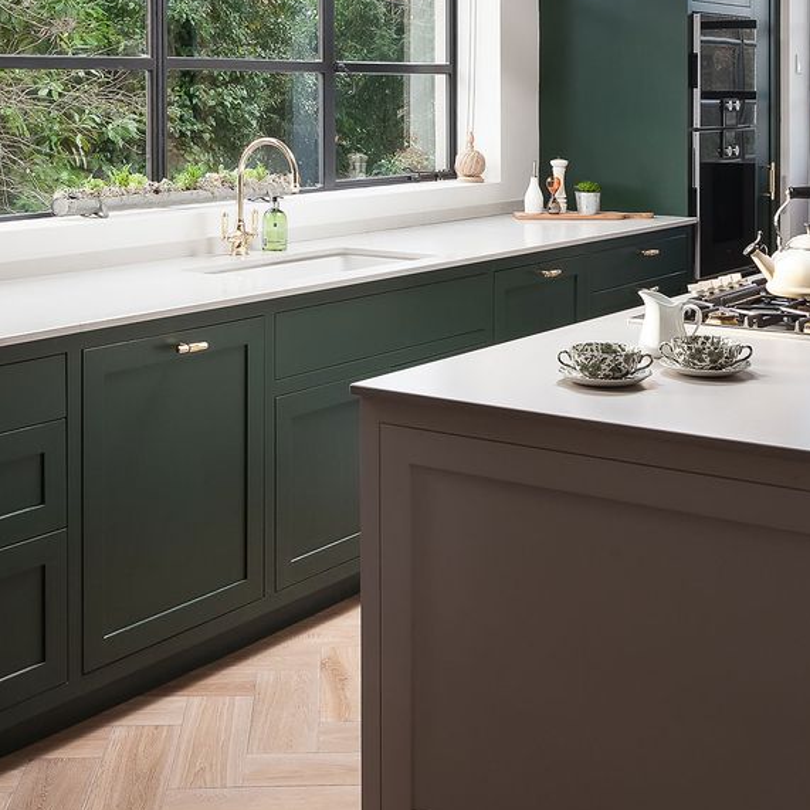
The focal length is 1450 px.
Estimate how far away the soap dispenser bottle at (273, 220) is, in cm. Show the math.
Opposite edges: (273, 195), (273, 252)
Real span ≈ 18.3 cm
Span in pixels = 252 − 195 = 57 px
Distance from the camera = focal length × real span / span in pixels = 1450 × 18.3 / 57 = 465.5 cm
